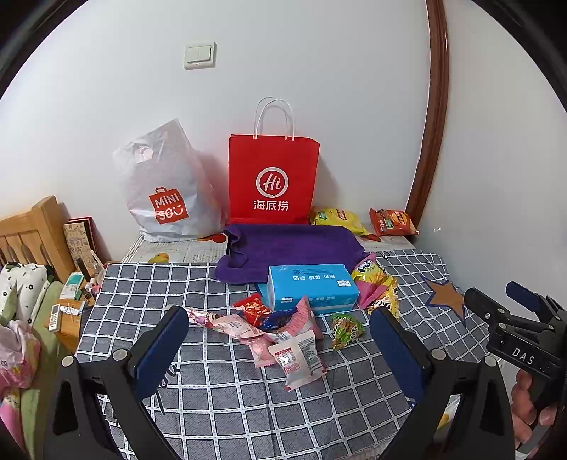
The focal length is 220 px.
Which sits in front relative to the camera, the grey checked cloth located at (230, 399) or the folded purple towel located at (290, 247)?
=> The grey checked cloth is nearer.
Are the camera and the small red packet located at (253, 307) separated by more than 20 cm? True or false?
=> true
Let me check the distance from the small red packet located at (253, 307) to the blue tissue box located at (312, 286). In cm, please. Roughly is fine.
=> 11 cm or so.
